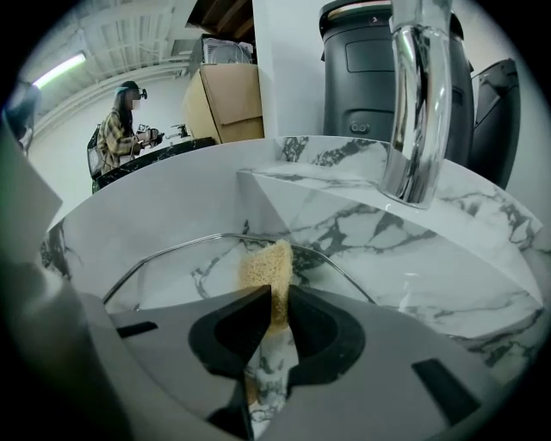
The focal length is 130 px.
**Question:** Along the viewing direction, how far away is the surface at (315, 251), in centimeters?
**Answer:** 13.2 cm

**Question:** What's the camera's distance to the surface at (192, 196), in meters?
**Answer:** 0.149 m

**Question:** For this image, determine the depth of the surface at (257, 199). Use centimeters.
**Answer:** 17.2 cm

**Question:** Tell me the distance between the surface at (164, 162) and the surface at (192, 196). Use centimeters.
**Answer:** 5.4 cm

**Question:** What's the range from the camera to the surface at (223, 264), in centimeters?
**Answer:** 19.8 cm

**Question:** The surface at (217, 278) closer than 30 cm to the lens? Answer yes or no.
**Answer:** yes

